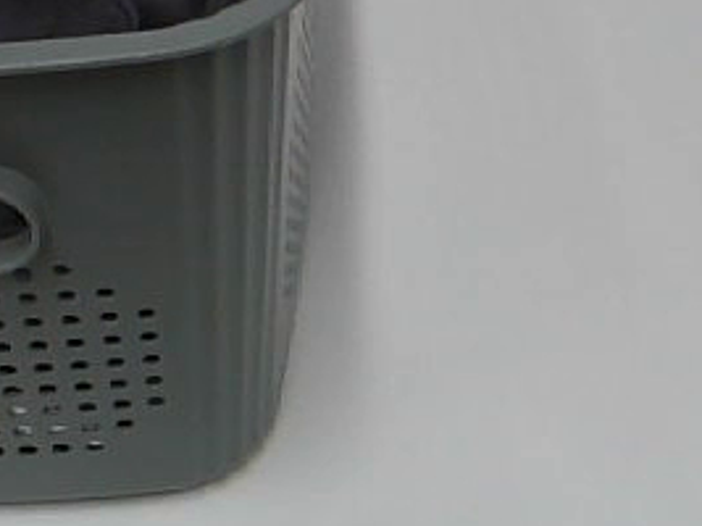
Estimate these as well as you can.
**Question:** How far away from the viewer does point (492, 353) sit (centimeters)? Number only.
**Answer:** 47.9

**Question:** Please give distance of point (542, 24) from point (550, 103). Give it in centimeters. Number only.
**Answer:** 5.9

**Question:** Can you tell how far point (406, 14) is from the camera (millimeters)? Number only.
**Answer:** 626

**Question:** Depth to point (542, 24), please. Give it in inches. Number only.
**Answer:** 24.6

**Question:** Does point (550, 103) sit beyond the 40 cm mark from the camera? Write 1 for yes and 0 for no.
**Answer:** 1

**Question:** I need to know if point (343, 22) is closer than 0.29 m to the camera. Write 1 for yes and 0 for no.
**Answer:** 0

